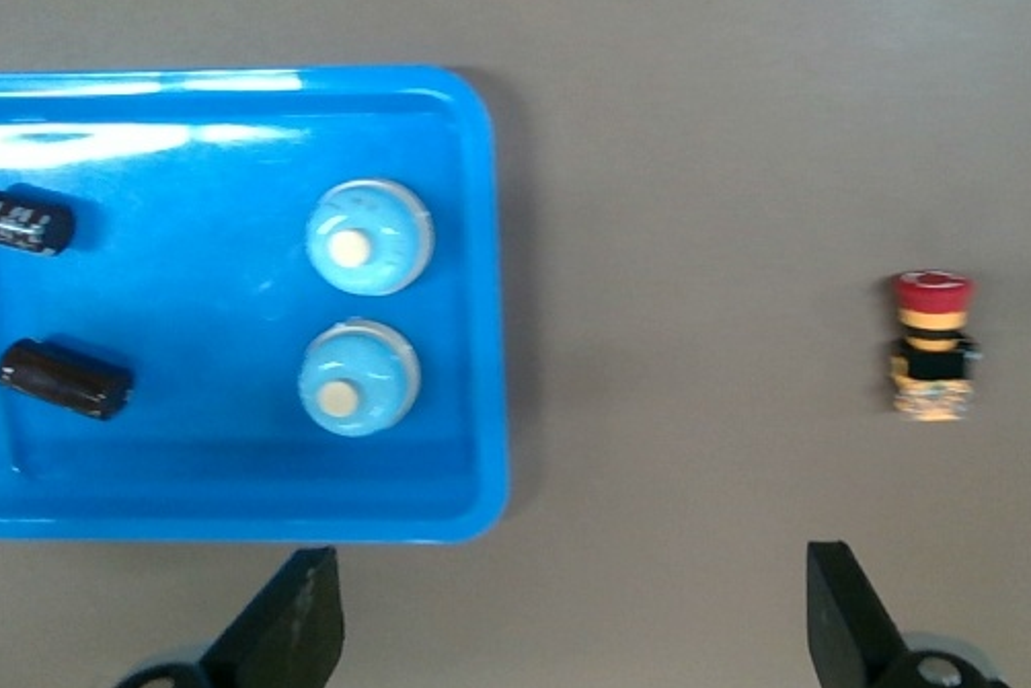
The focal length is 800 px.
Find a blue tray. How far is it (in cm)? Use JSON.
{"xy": [194, 175], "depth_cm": 44.0}
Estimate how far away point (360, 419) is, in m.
0.426
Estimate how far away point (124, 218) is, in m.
0.446
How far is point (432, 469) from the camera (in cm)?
47.1
